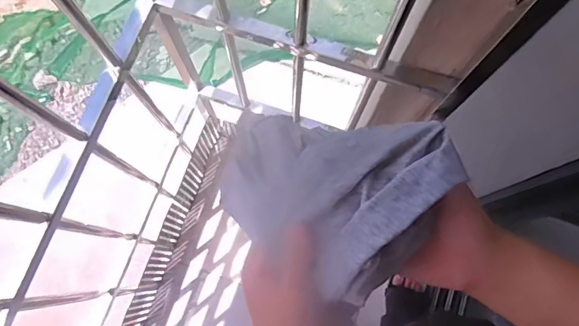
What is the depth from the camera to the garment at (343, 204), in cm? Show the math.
Opposite edges: (220, 180), (466, 180)
Real size parallel to the image plane: about 15.4 cm
Apparent size = 466 - 220 = 246 px
Focal length: about 460 px
Distance from the camera = focal length * real size / apparent size = 460 * 15.4 / 246 = 28.8 cm
